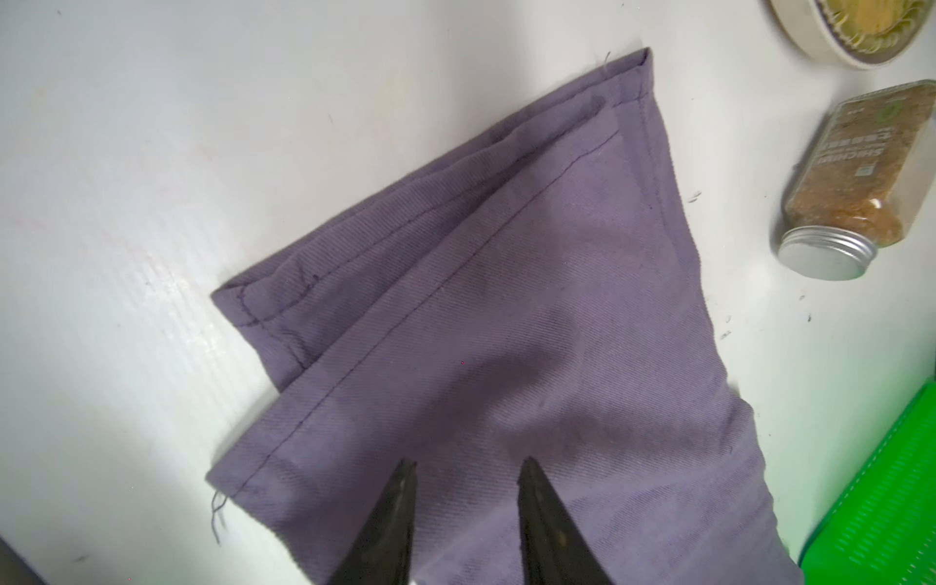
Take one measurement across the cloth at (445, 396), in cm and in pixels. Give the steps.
Actual span ≈ 26.8 cm
Edges: (217, 462), (709, 320)
Span in pixels = √((709 − 217)² + (462 − 320)²) = 512 px
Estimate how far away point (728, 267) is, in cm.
22.0
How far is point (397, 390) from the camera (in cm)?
14.0
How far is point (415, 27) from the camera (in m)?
0.13
